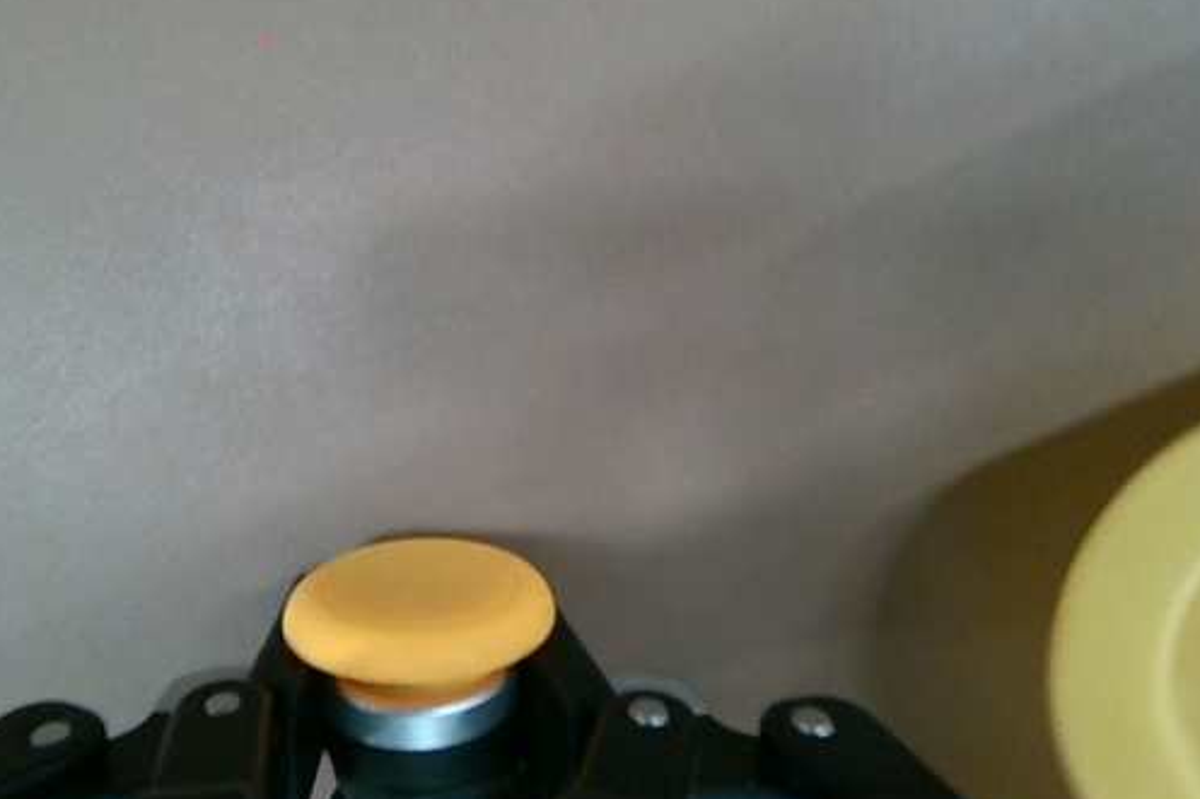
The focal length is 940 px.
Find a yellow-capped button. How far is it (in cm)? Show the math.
Position in the image: (418, 619)
Edge pixels: (283, 622), (554, 622)
Span in the image = 554 - 283 = 271 px
Actual span: about 3.7 cm
Distance from the camera = focal length * actual span / span in the image = 940 * 3.7 / 271 = 12.8 cm
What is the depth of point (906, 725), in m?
0.149
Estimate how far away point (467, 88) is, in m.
0.152
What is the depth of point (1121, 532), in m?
0.117
